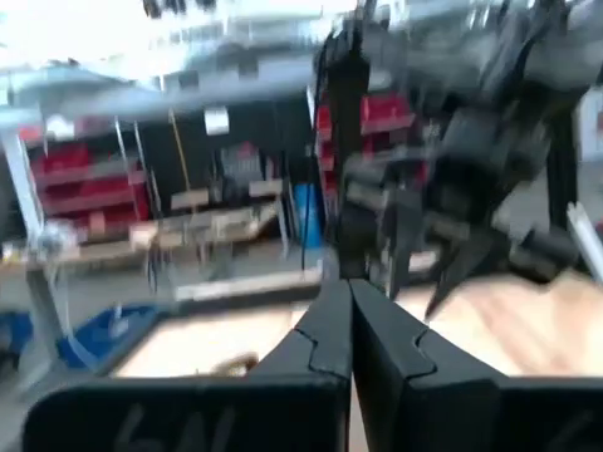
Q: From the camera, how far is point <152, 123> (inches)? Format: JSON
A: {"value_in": 170.5}
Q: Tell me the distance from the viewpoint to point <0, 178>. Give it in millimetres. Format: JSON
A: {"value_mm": 4369}
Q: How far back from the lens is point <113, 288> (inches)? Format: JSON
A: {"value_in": 145.5}
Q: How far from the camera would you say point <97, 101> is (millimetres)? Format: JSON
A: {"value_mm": 4310}
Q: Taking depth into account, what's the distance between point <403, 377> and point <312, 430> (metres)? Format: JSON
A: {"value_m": 0.029}
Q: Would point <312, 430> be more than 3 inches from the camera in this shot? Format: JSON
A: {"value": false}
